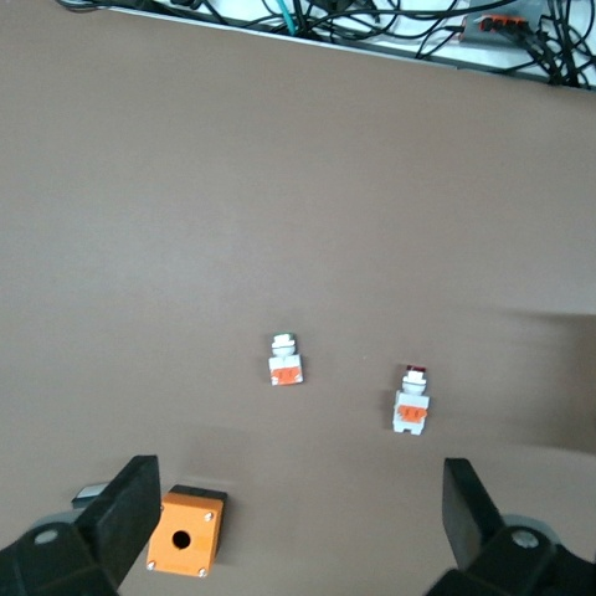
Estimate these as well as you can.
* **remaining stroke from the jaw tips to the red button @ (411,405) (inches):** 16.4
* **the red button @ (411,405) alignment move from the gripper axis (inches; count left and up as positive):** [-4.2, -3.9]
